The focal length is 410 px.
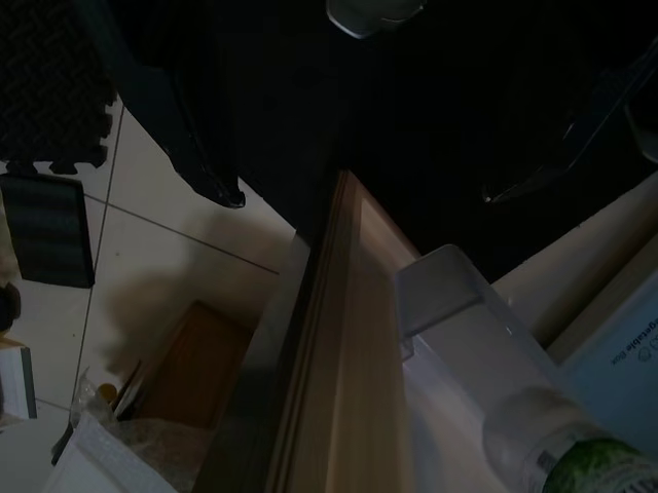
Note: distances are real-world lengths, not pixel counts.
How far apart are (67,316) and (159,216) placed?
0.328m

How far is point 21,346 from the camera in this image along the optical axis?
2.823 feet

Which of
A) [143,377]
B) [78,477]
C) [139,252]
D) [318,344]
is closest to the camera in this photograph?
[318,344]

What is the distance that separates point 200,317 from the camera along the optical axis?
2.392ft

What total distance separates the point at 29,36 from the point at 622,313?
0.907 meters

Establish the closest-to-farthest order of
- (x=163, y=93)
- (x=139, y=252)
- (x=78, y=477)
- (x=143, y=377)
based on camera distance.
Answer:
(x=163, y=93), (x=78, y=477), (x=143, y=377), (x=139, y=252)

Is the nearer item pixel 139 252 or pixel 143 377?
pixel 143 377

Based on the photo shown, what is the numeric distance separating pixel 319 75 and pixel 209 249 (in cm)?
35.9

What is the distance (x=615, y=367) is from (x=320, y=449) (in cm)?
64.1

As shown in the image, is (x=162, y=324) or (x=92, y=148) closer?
(x=92, y=148)

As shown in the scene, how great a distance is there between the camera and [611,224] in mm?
659

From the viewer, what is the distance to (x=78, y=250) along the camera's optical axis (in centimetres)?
74.1

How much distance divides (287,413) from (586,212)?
0.669 meters

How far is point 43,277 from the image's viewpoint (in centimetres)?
77.5

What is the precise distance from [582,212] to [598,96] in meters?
0.688

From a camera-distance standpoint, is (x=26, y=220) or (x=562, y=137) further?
(x=26, y=220)

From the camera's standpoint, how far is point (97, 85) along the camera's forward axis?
595 millimetres

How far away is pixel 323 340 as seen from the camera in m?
0.208

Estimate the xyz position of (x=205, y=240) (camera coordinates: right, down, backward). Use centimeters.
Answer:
(-22.3, -2.4, -73.5)

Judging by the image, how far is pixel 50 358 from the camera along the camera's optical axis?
0.881 meters

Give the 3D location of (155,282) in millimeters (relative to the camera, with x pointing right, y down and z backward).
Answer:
(-334, 56, -785)

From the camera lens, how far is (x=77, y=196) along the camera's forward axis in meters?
0.695

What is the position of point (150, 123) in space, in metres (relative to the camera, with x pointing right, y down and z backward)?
(-0.032, -0.024, -0.074)
